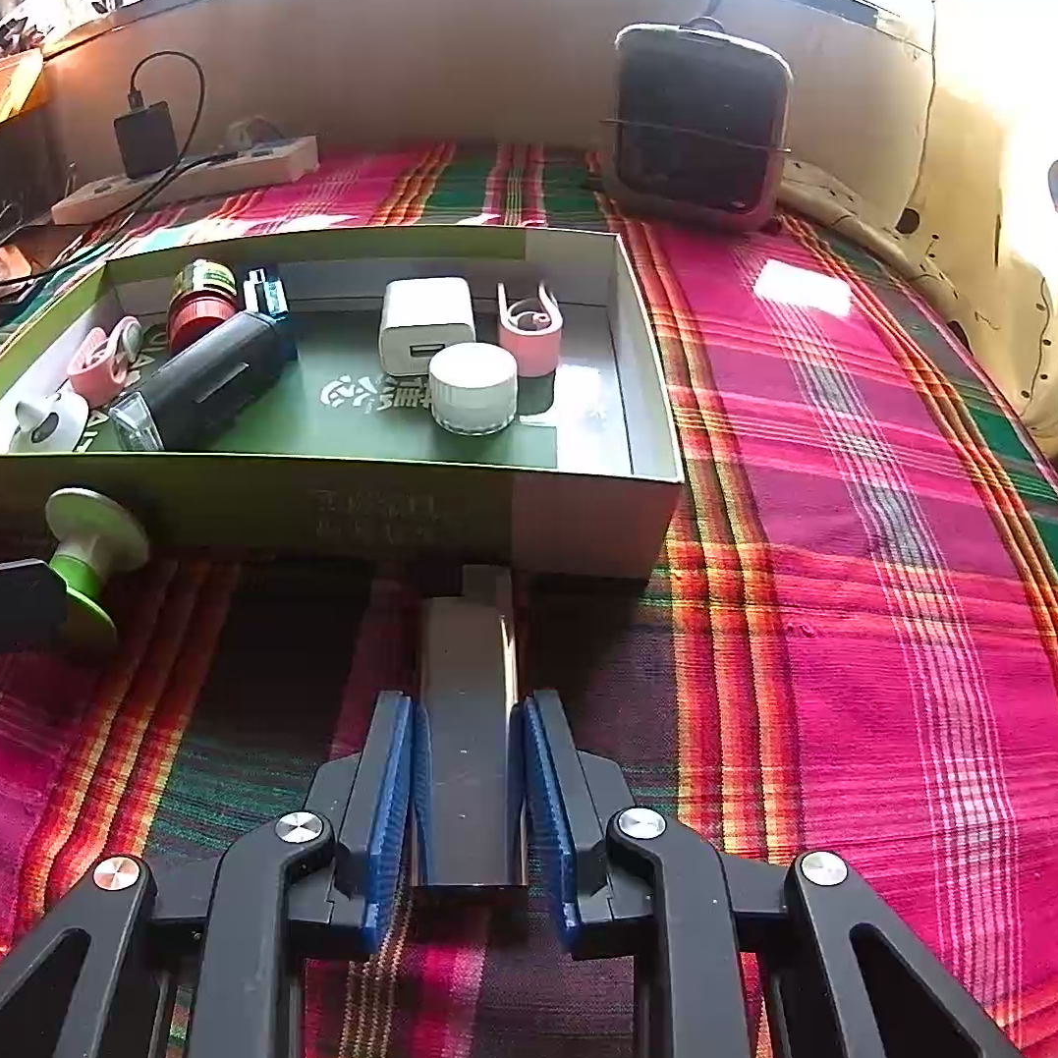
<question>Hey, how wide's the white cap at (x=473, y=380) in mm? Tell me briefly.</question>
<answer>It's about 26 millimetres across.</answer>
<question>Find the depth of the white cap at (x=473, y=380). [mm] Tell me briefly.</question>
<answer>Estimated at 173 millimetres.</answer>
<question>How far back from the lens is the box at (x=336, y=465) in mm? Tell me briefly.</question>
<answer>Around 129 millimetres.</answer>
